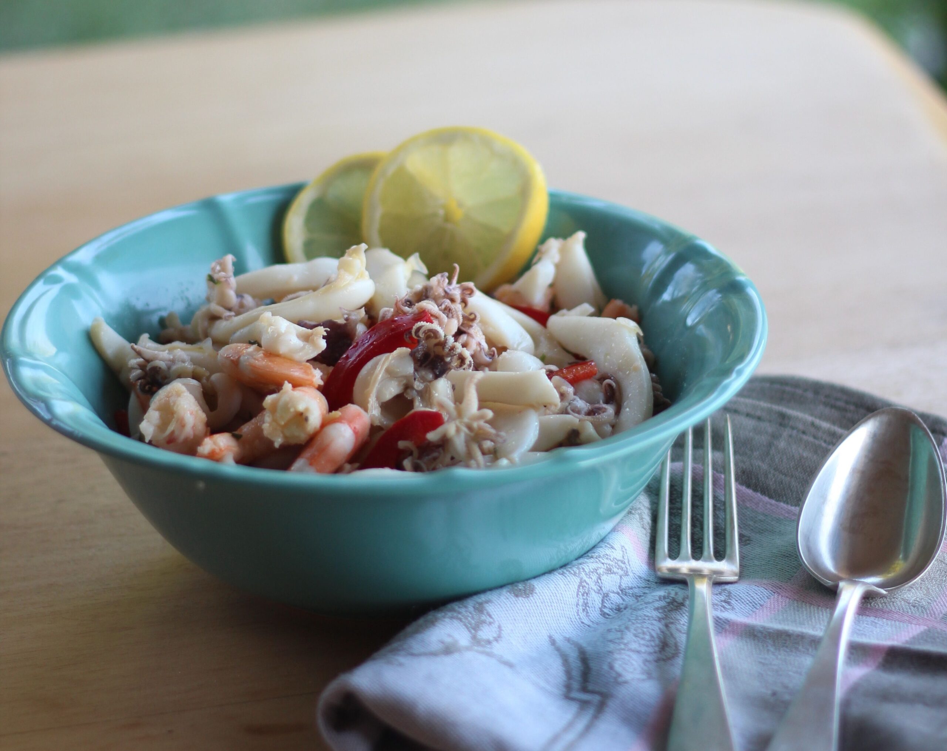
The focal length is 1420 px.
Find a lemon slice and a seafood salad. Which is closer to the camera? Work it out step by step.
Lemon slice: pixel (458, 203), depth ~ 43.1 cm
Seafood salad: pixel (388, 365), depth ~ 35.2 cm
Compare the depths: 35.2 < 43.1
Answer: seafood salad
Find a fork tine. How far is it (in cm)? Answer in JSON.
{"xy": [729, 500], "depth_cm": 36.7}
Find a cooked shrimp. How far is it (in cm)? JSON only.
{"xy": [270, 427], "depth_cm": 33.3}
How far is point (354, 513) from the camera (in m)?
0.306
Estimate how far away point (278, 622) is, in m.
0.346
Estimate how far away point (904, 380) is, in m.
0.447
